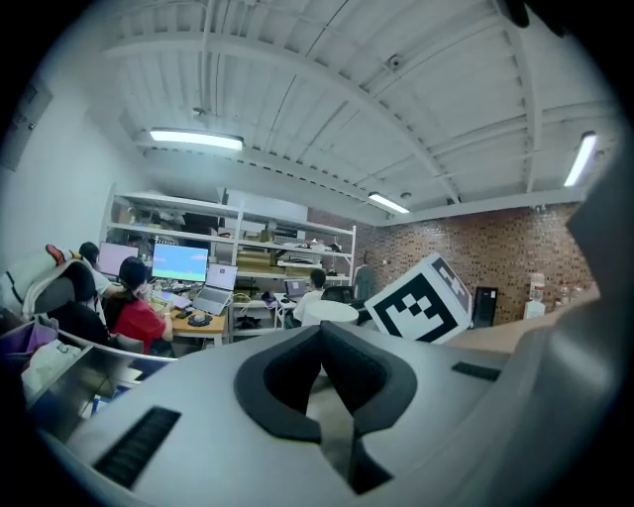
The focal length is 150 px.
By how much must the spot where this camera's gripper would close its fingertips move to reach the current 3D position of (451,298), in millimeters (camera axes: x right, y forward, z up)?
(86, -26, 19)

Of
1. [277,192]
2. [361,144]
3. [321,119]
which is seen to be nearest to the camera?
[321,119]

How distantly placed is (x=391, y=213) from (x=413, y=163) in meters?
2.11

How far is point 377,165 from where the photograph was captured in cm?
218.2

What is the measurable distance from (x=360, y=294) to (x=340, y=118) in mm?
4033

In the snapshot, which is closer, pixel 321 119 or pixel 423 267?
pixel 423 267

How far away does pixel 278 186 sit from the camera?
8.840 ft

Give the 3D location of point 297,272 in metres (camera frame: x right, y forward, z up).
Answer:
(-0.321, 2.128, -0.322)

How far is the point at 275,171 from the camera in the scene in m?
2.61

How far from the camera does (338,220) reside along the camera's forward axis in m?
5.51

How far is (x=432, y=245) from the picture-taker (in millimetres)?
2956

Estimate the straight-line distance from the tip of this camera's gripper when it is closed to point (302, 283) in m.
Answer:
2.02

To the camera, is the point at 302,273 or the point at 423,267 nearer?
the point at 423,267

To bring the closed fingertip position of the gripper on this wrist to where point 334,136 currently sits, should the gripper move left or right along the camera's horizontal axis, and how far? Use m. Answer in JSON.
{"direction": "right", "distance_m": 0.180}

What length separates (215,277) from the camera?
4.021 ft

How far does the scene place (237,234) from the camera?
5.727ft

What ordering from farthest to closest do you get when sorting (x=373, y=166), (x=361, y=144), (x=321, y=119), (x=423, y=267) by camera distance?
(x=373, y=166), (x=361, y=144), (x=321, y=119), (x=423, y=267)

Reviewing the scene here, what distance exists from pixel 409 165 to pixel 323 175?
149.0 cm

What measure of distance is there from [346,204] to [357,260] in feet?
7.00

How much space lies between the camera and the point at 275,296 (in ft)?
6.25

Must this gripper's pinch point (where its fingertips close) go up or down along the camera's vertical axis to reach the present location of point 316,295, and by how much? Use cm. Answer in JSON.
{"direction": "down", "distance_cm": 40.1}

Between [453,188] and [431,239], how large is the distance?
122.8 centimetres

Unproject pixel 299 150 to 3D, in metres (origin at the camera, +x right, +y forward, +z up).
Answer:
(-0.305, 1.995, 1.519)

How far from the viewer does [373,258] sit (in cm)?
437.0

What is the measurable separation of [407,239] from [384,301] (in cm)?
406.9

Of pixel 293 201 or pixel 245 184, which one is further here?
pixel 293 201

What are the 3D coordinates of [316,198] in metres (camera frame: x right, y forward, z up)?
(-0.073, 3.105, 1.120)
